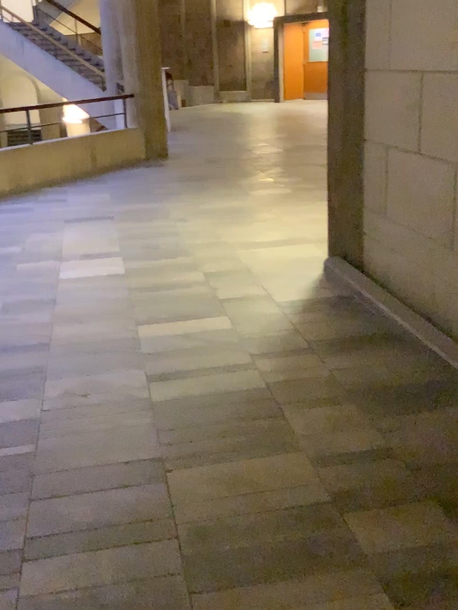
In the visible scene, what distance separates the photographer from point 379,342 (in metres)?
3.48

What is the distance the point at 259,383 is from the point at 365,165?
183 cm

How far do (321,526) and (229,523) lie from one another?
28 centimetres

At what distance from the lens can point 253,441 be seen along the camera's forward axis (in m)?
2.69

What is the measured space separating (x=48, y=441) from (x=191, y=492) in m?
0.66

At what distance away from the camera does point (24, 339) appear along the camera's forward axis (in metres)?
3.75

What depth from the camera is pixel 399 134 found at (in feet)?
12.7

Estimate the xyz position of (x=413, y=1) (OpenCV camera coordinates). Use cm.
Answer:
(90, -149, 352)

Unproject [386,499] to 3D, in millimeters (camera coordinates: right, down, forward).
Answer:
(489, 604, 2305)

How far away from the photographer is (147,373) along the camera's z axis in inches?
130

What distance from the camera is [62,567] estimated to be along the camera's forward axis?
2.07 meters

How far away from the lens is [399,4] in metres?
3.69

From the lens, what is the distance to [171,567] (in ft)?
6.75

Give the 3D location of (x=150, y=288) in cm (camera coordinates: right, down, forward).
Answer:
(-48, -11, 445)

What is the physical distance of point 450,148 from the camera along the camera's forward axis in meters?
3.34

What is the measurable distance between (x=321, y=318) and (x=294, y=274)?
0.76m
